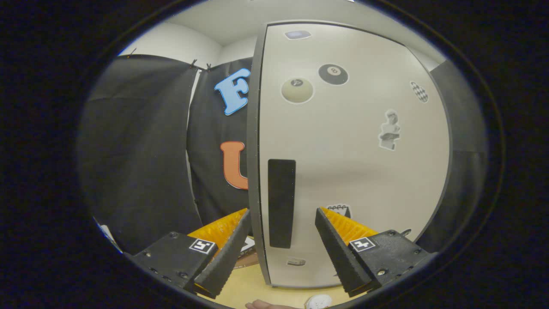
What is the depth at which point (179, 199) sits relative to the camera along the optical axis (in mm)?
803

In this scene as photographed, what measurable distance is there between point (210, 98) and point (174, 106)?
311 mm

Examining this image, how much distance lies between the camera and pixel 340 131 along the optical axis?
0.172 m

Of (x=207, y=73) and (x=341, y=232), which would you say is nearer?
(x=341, y=232)

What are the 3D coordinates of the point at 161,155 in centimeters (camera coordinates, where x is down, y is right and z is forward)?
(-0.6, -82.4, 70.5)

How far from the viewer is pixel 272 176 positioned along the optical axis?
20.0 centimetres

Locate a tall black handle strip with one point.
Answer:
(281, 203)

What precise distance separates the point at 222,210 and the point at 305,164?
1017 mm

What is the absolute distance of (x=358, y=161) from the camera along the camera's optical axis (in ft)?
0.548

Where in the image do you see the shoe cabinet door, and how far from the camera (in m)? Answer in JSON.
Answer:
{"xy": [356, 171], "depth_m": 0.169}

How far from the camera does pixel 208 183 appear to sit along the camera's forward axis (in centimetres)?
95.2

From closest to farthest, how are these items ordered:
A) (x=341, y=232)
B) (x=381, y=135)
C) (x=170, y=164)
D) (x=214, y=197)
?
(x=341, y=232), (x=381, y=135), (x=170, y=164), (x=214, y=197)

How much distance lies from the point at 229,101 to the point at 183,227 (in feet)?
3.952

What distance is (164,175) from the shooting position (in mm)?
721

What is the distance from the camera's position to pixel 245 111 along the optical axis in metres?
0.885

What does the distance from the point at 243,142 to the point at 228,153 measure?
5.64 inches

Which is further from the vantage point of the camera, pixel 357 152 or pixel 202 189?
pixel 202 189

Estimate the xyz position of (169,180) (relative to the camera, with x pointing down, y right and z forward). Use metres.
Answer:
(0.202, -0.794, 0.755)

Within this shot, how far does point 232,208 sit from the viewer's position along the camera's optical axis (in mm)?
931
